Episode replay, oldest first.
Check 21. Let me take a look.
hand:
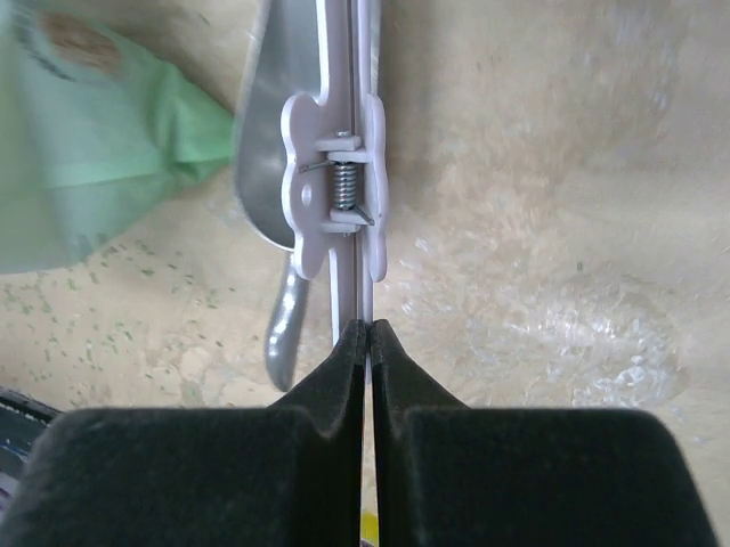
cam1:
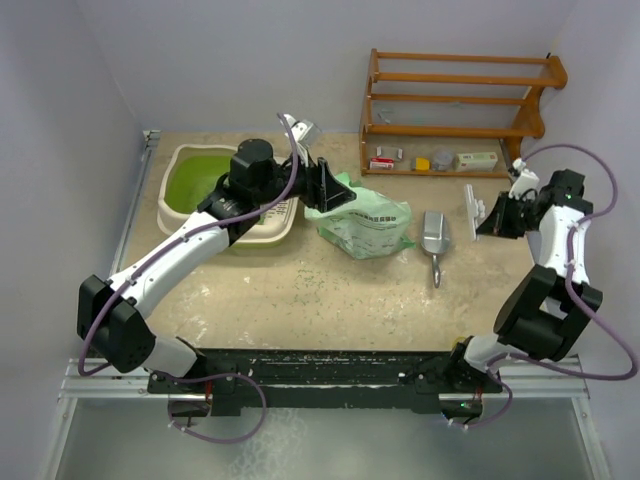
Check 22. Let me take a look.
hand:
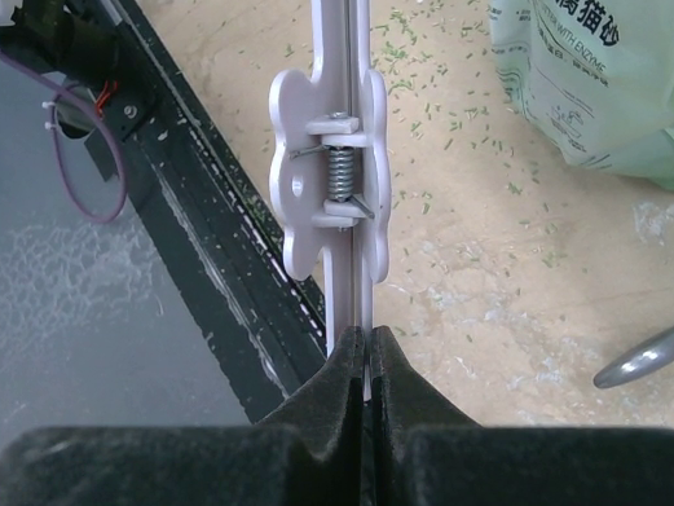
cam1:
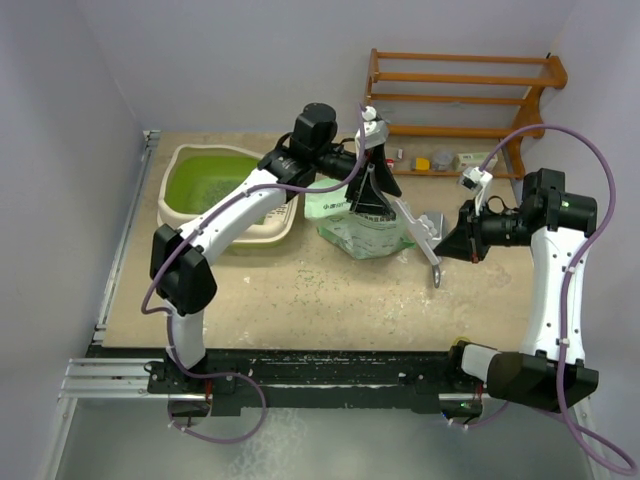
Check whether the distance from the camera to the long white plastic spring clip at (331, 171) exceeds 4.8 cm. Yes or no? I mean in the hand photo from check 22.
yes
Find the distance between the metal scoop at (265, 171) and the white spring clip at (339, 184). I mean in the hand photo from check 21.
Approximately 15.5 cm.
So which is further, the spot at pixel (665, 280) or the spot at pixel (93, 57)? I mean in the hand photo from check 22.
The spot at pixel (93, 57).
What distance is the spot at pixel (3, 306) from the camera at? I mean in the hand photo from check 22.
Its depth is about 68.4 cm.
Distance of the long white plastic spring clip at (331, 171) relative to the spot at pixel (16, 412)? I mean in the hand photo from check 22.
Roughly 70.9 cm in a straight line.
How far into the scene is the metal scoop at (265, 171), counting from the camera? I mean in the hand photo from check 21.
Somewhere near 25.5 cm.
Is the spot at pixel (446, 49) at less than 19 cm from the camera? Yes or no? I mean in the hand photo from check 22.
no
